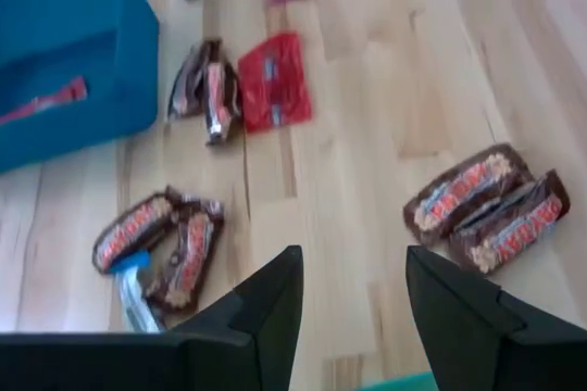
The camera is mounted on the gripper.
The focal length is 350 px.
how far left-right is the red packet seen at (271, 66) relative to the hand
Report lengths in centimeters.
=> 6.2 cm left.
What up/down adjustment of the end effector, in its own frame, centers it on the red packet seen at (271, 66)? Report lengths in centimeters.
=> 6.0 cm up.
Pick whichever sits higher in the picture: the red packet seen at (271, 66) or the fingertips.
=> The red packet seen at (271, 66).
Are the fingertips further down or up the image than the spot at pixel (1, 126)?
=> Down.
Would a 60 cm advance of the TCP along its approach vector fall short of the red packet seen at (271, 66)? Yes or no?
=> No.
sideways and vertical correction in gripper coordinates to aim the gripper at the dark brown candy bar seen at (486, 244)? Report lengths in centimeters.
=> 9.7 cm right / 5.2 cm down.
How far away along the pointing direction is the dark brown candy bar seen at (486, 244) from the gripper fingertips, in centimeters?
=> ~11.1 cm.
